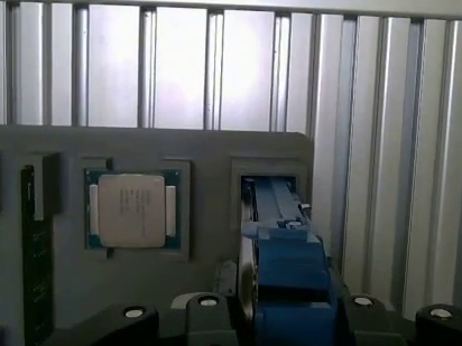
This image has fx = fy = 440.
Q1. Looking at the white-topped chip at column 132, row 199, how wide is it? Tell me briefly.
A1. roughly 37 mm

